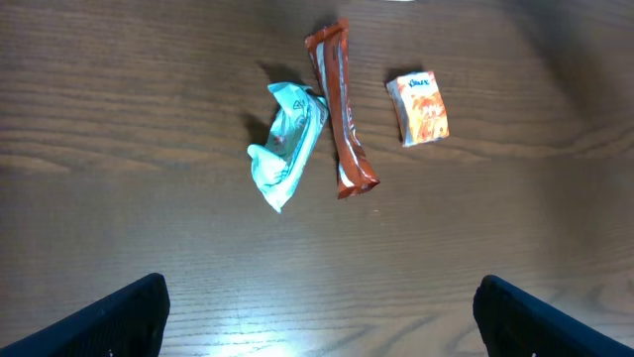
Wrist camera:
Teleop check — nudging the hand 660 millimetres forward, would it still be short of the small orange packet?
No

the red snack bar less than 400 millimetres from the end effector fingertips
Yes

Is the crumpled teal wrapper less than 90 millimetres away from the gripper tips or not?
No

